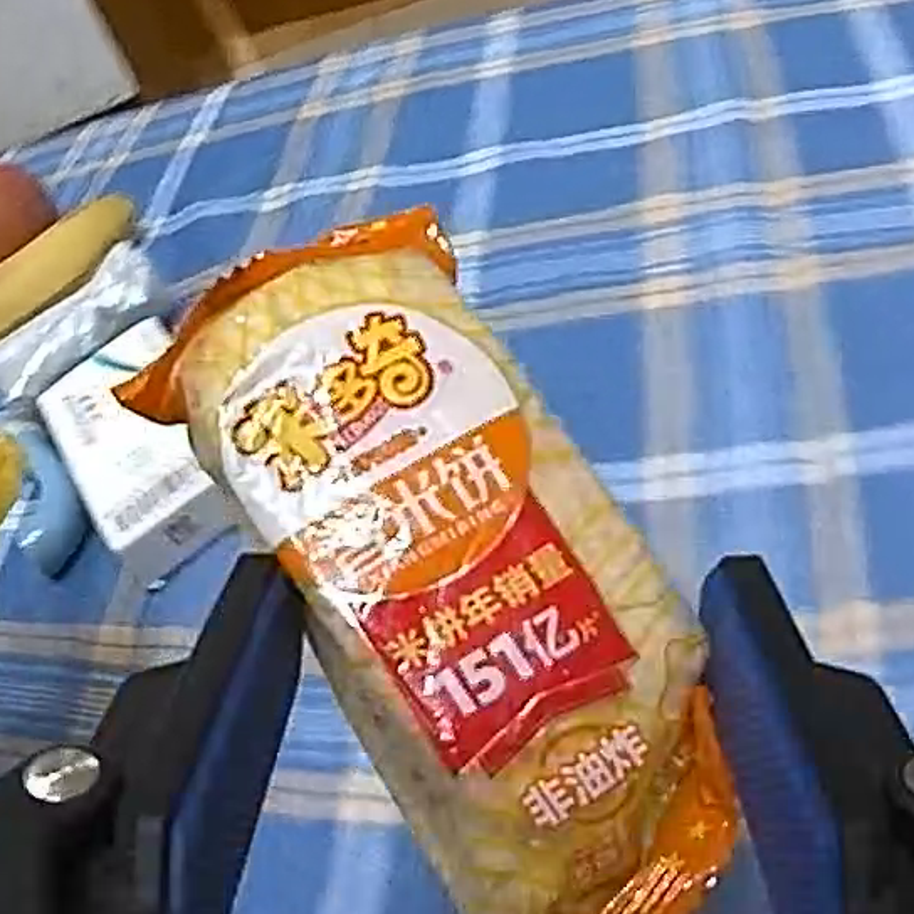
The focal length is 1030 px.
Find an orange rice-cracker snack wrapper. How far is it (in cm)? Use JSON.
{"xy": [478, 600], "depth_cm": 11.0}
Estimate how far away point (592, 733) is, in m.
0.109
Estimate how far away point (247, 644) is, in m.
0.098
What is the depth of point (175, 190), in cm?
44.0
